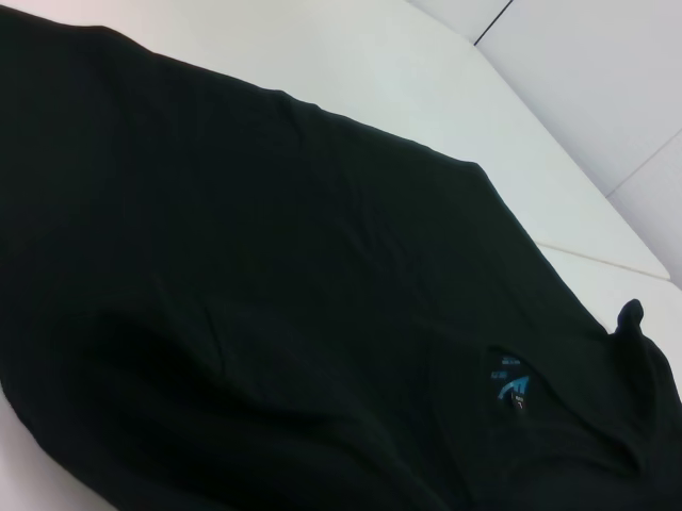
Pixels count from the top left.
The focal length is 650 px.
Relative to the camera, the spot at (78, 112) sits at a depth of 12.8 inches.
The real-world distance between the spot at (437, 94) and the spot at (561, 355) is approximately 16.8 inches.
When the spot at (549, 195) and the spot at (81, 437) are compared by camera distance, the farther is the spot at (549, 195).
The real-world distance between the spot at (549, 195) and the spot at (68, 289) is approximately 27.1 inches.
